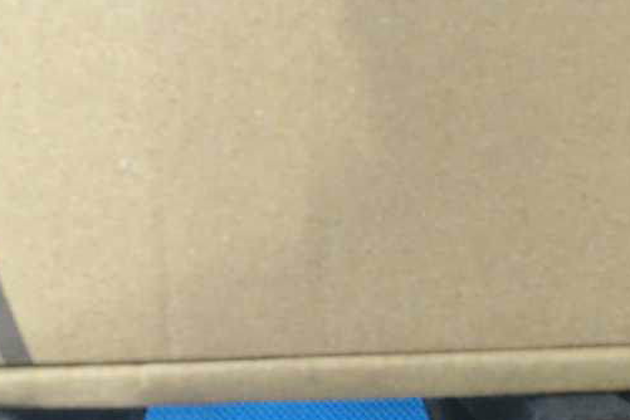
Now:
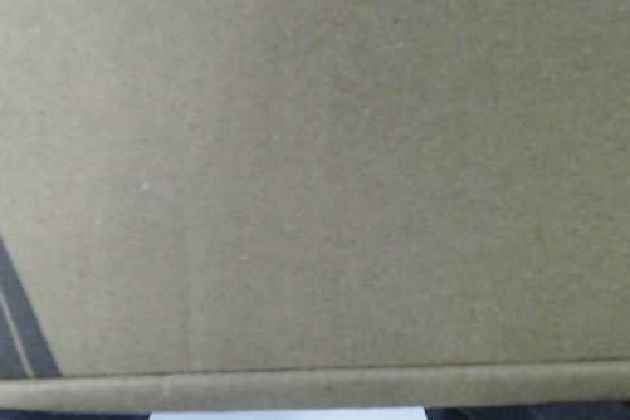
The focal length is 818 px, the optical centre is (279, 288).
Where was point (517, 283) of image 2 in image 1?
moved
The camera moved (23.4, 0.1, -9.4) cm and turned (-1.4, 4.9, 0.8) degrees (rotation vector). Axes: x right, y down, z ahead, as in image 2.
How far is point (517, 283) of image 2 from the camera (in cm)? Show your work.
In image 1: it moved, so can't triangulate
Estimated depth ≈ 8.9 cm
